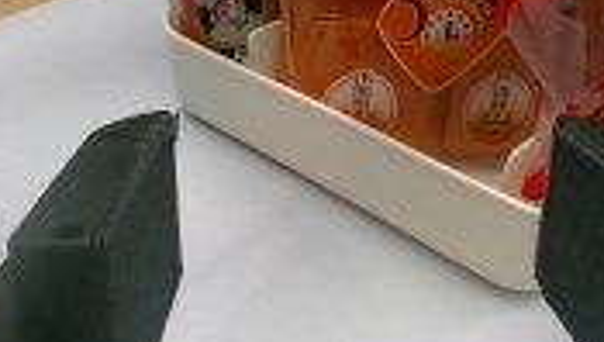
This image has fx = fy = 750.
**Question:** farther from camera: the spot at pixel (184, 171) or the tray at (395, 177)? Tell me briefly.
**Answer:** Looks like the spot at pixel (184, 171).

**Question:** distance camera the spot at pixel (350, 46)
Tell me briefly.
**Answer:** Somewhere near 32.8 cm.

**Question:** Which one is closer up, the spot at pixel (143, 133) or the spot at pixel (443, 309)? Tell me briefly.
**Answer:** That would be the spot at pixel (143, 133).

